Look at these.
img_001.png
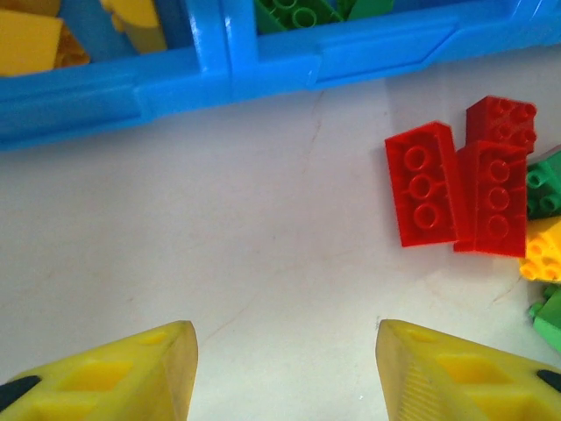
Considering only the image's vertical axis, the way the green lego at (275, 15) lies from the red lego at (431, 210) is up.
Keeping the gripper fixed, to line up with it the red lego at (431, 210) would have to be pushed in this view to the left.
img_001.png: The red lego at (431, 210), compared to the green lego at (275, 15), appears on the right side in the image.
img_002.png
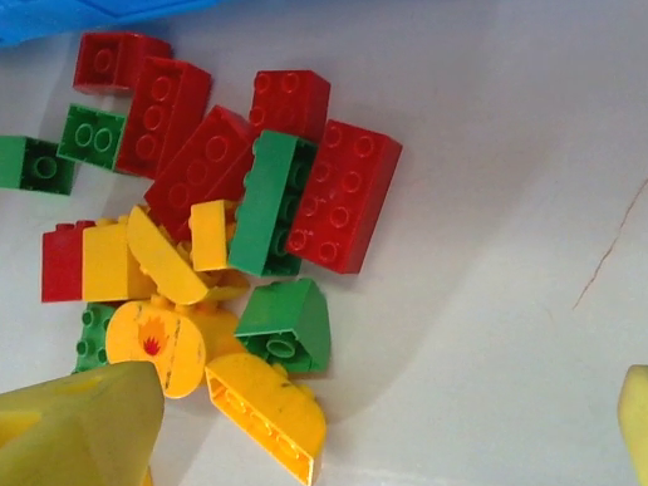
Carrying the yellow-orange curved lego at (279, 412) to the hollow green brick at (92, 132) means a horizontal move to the left in the frame.
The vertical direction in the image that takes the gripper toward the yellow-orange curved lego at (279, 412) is down.
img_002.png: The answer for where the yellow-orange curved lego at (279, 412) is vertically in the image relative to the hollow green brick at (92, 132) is down.
